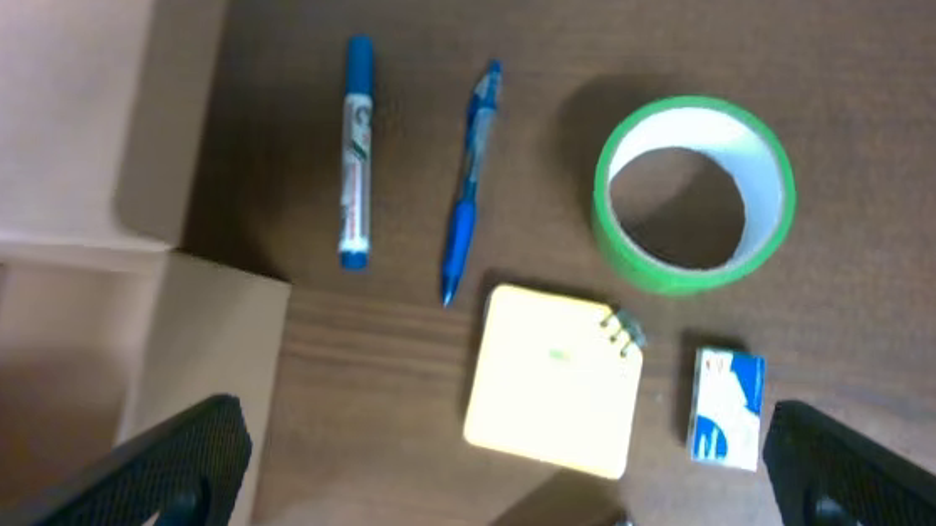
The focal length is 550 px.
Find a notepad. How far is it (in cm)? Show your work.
Location: (559, 364)
Opposite edges: (541, 459), (573, 298)
Size in pixels = sqrt((573 - 541)^2 + (459 - 298)^2) = 164 px
Actual size: about 8.1 cm
Distance from the camera = focal length * actual size / size in pixels = 550 * 8.1 / 164 = 27.2 cm
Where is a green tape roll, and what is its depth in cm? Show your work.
Location: (702, 124)
Opposite edges: (594, 195), (795, 195)
Size in pixels = 795 - 594 = 201 px
Actual size: about 8.9 cm
Distance from the camera = focal length * actual size / size in pixels = 550 * 8.9 / 201 = 24.4 cm
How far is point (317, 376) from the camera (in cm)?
29.9
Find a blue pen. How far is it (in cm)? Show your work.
Location: (485, 96)
Opposite edges: (444, 305), (492, 60)
Size in pixels = sqrt((492 - 444)^2 + (305 - 60)^2) = 250 px
Actual size: about 14.4 cm
Distance from the camera = focal length * actual size / size in pixels = 550 * 14.4 / 250 = 31.7 cm
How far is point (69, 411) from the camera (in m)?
0.31
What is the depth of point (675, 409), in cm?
27.5
